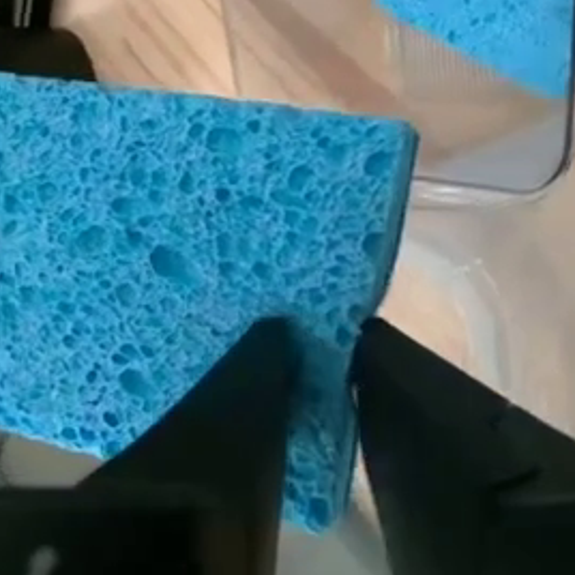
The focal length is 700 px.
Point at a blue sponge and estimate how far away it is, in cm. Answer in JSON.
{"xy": [192, 215], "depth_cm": 11.5}
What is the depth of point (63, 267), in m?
0.122
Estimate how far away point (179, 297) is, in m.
0.115
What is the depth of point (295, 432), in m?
0.104
